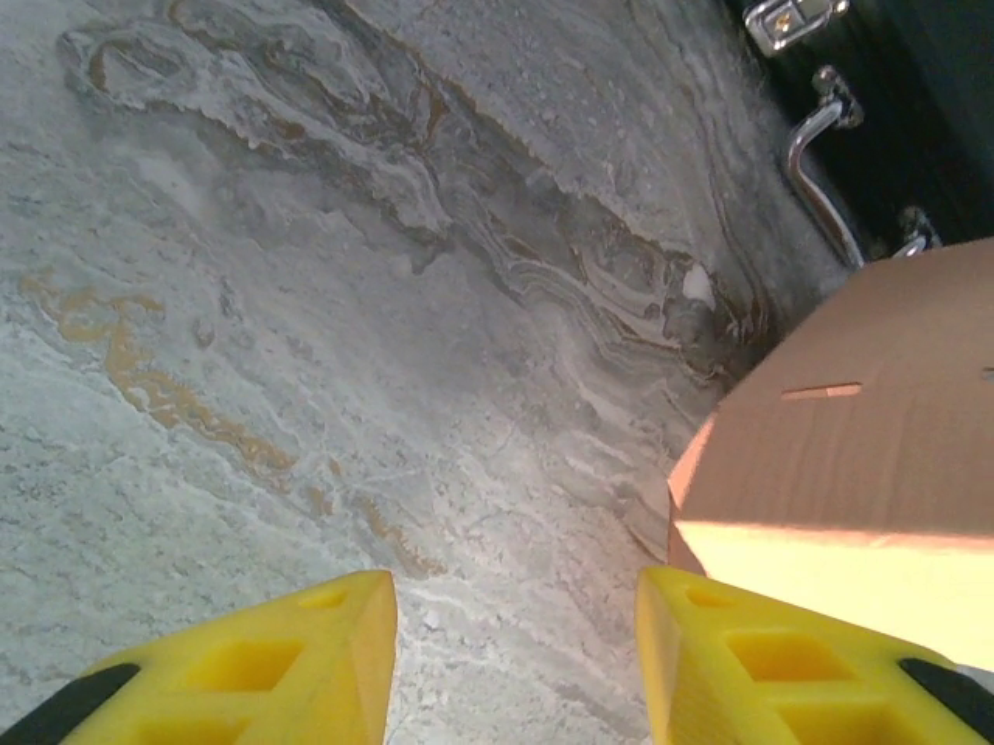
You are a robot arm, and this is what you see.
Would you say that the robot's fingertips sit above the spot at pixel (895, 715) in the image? yes
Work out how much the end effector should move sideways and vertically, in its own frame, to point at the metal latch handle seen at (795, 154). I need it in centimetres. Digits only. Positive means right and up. (14.1, 4.0)
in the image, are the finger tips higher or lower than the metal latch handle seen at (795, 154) lower
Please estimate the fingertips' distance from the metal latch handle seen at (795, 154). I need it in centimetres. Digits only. 29.1
